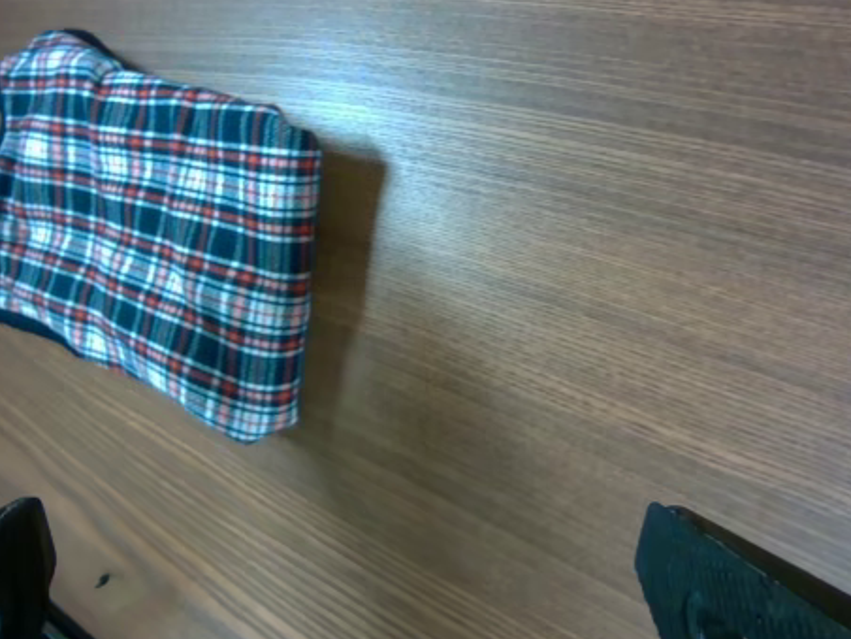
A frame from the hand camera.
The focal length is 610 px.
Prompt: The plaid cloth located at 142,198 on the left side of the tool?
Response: yes

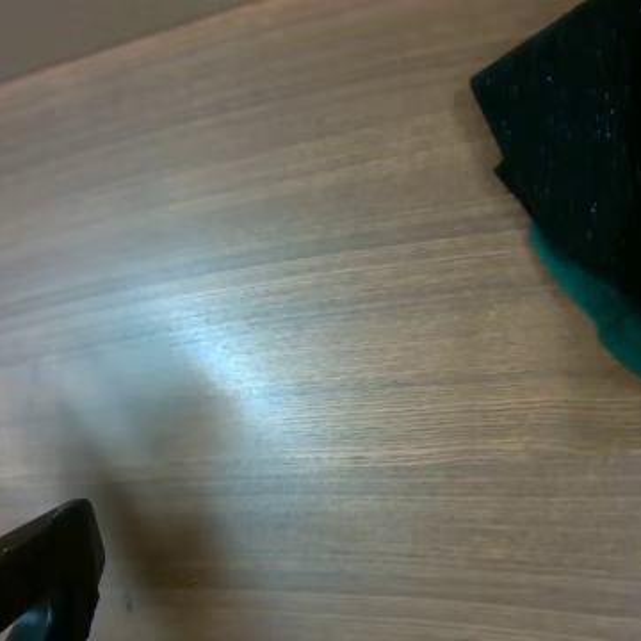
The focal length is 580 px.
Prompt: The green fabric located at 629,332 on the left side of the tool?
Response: no

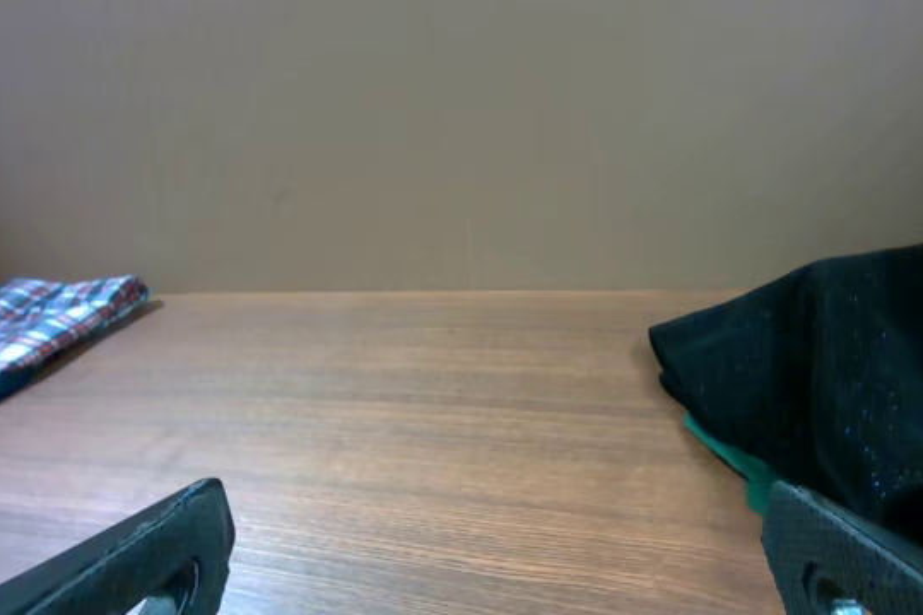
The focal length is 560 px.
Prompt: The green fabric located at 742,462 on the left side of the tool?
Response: no

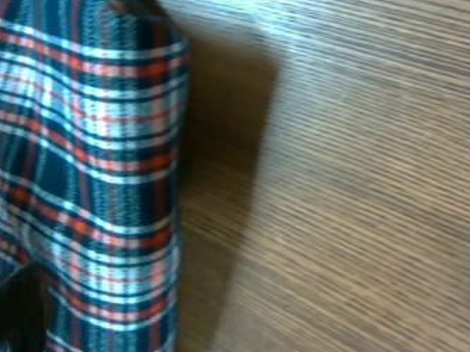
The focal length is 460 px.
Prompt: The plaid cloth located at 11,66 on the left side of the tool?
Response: yes

